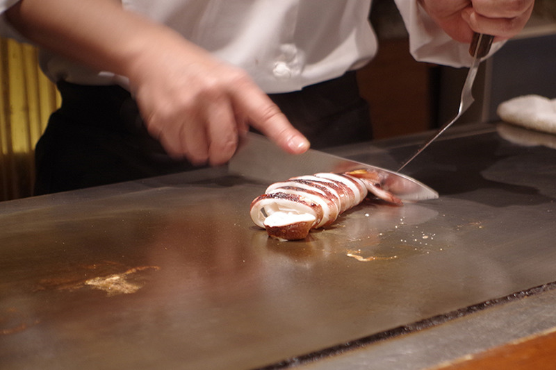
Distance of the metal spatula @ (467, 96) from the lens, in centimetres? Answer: 91.9
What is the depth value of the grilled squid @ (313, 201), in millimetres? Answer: 803
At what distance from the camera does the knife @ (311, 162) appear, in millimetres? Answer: 900
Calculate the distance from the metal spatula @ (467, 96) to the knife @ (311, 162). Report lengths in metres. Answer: 0.163
